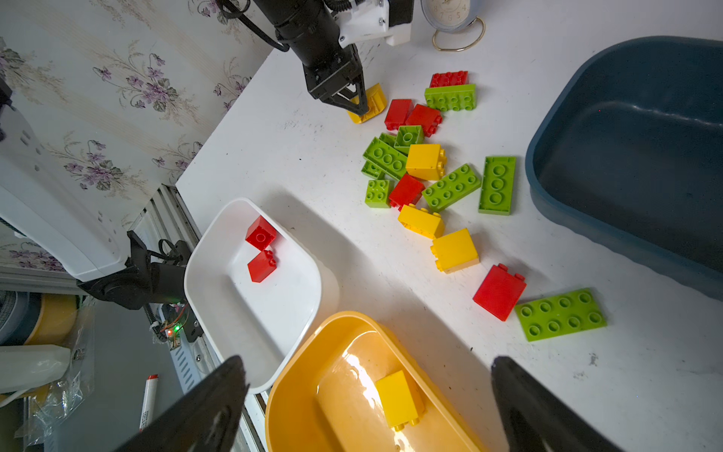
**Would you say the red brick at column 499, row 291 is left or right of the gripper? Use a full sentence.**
The side of the gripper that the red brick at column 499, row 291 is on is the right.

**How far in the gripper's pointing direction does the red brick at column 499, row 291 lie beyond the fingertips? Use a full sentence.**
Only counting the approach direction, the red brick at column 499, row 291 is forward of the fingertip plane by 12.2 cm.

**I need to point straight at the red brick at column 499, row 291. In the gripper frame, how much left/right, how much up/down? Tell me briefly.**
Move 12.6 cm to the right and 7.2 cm down.

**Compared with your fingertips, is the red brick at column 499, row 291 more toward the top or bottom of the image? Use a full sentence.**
The red brick at column 499, row 291 is nearer the top of the image than the fingertips.

